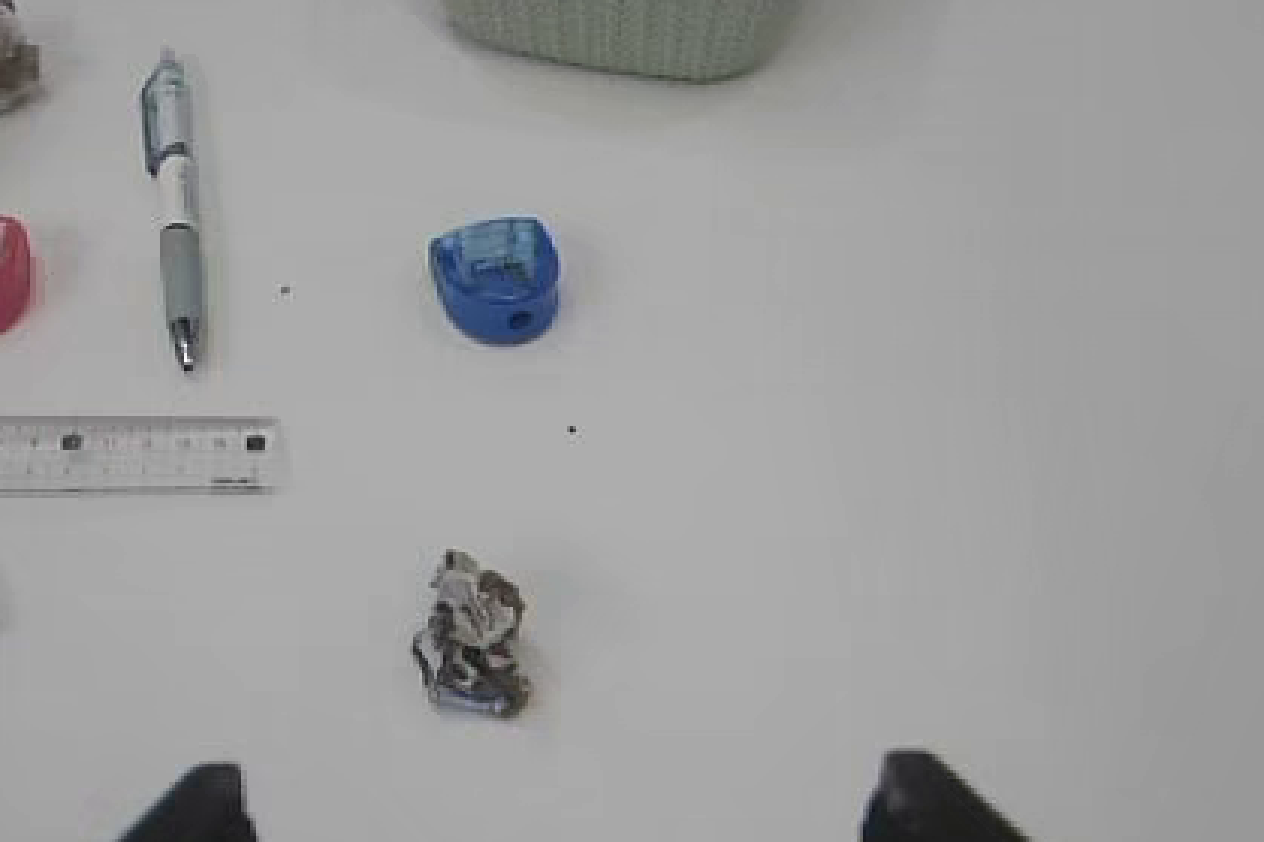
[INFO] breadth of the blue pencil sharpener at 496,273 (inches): 1.4
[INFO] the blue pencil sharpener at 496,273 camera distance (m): 0.442
